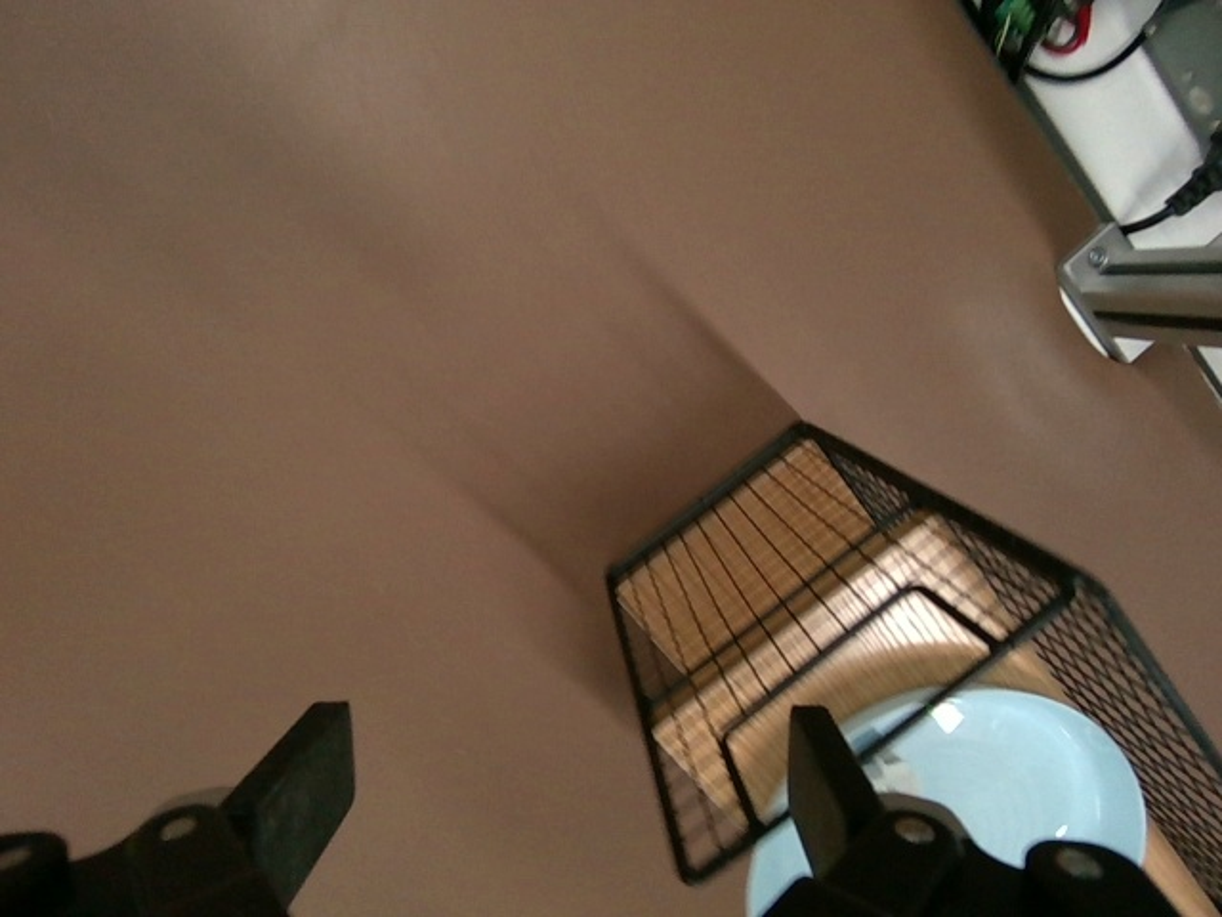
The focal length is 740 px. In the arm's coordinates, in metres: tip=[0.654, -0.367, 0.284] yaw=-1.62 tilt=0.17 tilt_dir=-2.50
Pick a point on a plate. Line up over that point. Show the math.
Plate: pixel (1016, 763)
Where the gripper would land: (545, 464)
Error right in the image: about 0.204 m
Error up in the image: about -0.108 m
Image right, in the arm's axes = (cos(yaw), sin(yaw)) = (cos(-1.62), sin(-1.62)) = (-0.049, -0.999)
Image up, in the arm's axes = (-sin(yaw), cos(yaw)) = (0.999, -0.049)
Move = error right * image right + error up * image up = 0.204 * (-0.049, -0.999) + (-0.108) * (0.999, -0.049) = (-0.118, -0.199) m
New position = tip + move = (0.654, -0.367) + (-0.118, -0.199) = (0.536, -0.566) m
Distance to move = sqrt((-0.118)^2 + (-0.199)^2) = 0.231 m
Lined up before the move (within 0.02 m)? 0.231 >= 0.02, so no
